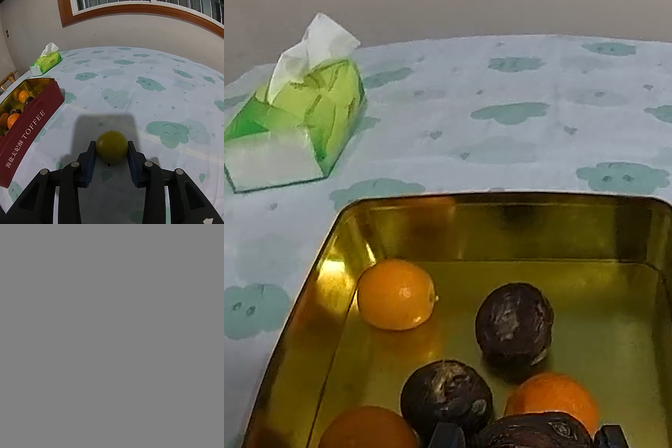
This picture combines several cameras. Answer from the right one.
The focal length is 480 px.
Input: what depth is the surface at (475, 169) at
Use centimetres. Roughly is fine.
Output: 35 centimetres
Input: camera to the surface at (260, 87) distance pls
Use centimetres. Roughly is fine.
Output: 39 centimetres
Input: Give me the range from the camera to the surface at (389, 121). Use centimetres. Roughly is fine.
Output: 44 centimetres
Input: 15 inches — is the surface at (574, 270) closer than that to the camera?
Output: yes
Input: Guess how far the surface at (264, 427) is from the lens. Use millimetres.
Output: 166 millimetres
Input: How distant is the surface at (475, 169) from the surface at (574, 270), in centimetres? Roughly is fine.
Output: 13 centimetres
